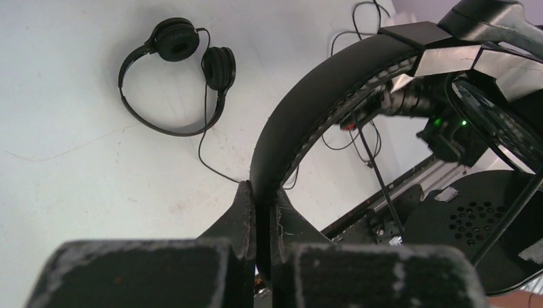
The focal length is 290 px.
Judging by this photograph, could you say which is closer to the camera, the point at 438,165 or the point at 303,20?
the point at 303,20

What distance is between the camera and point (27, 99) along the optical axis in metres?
0.386

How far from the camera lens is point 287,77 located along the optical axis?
23.21 inches

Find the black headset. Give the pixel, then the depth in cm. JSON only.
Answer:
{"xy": [298, 110], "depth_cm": 10.0}

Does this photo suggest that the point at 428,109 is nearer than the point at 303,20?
Yes

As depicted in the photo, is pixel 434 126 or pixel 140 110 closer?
pixel 434 126

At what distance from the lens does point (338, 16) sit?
0.676 m

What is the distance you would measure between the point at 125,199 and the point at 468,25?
450 mm

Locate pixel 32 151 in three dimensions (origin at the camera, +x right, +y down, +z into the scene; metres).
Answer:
(-0.317, -0.003, 0.383)

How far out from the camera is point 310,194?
1.923 feet

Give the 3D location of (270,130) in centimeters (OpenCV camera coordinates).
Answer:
(0.0, -0.9, 10.9)

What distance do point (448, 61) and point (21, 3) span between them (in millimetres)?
529

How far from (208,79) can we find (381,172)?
1.466ft

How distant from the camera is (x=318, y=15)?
25.50 inches

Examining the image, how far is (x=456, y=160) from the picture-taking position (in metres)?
0.383

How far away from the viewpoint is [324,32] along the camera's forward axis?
649mm

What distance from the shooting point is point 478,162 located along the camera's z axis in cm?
38.3

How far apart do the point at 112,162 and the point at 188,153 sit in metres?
0.112
